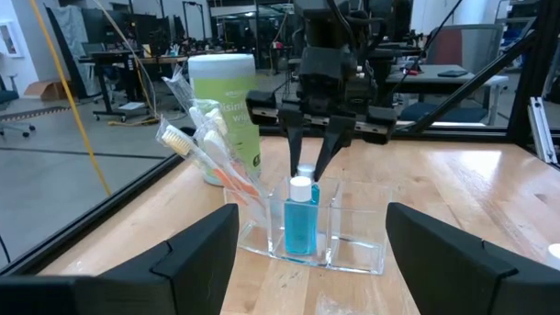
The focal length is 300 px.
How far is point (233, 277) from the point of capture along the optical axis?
0.32 m

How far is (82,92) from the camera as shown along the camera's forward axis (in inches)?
202.35

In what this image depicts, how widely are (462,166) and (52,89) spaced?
6.76 metres

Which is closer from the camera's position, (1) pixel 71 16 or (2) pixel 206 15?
(1) pixel 71 16

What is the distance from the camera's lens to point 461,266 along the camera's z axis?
0.07 meters

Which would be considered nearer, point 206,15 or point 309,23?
point 309,23

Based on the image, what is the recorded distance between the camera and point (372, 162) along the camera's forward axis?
23.13 inches

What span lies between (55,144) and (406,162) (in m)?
4.08

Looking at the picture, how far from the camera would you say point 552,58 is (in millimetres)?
586

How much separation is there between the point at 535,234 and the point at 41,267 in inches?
23.44

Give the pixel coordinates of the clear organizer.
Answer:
(310,240)

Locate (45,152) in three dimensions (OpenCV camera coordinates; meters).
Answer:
(-2.544, -0.049, 3.222)

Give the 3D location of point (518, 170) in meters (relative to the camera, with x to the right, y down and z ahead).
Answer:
(0.436, 0.024, 0.532)

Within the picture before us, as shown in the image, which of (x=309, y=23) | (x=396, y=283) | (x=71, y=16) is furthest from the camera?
(x=71, y=16)

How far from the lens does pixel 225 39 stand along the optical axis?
5061 mm

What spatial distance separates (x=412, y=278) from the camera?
8.8cm

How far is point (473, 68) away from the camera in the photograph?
2.08m

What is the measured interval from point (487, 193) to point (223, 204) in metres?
0.41
